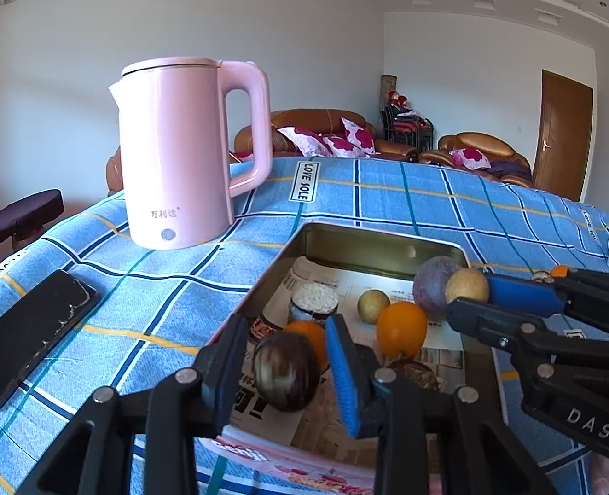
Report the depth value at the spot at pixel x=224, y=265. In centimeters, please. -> 26.7cm.
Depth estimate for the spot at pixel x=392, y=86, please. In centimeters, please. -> 386.1cm.
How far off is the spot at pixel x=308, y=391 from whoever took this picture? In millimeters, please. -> 114mm.
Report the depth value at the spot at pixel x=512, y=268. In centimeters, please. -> 27.5cm.
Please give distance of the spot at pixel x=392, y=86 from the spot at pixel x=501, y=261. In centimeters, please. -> 458.2cm.
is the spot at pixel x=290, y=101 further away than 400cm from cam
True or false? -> False.
